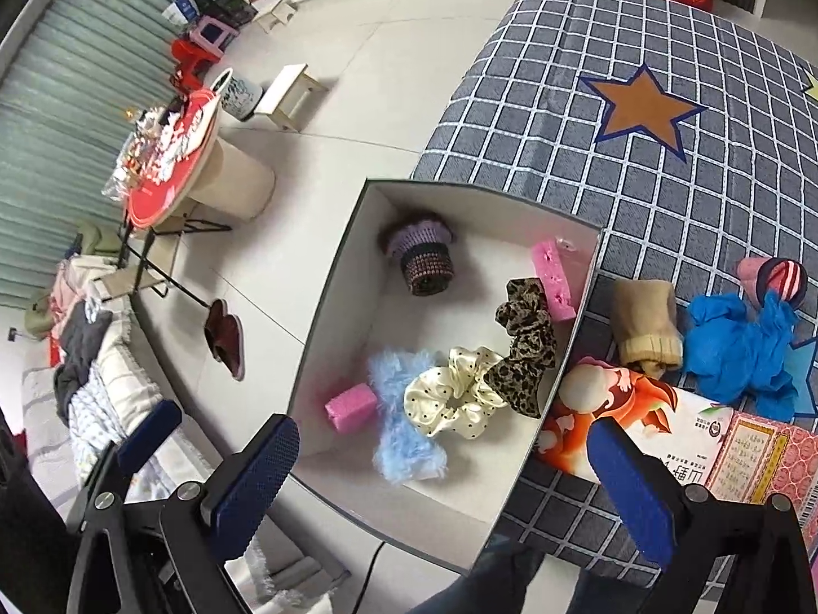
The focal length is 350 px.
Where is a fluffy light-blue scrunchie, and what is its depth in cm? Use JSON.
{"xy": [401, 423], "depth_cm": 31.2}
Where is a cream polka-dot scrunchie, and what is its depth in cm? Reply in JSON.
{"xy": [454, 392], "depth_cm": 30.0}
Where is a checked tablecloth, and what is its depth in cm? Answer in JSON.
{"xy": [719, 169], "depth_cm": 26.2}
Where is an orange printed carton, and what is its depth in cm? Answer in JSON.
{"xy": [635, 412], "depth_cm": 22.1}
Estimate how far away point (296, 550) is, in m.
0.872
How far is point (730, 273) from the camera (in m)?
0.253
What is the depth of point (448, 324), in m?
0.345
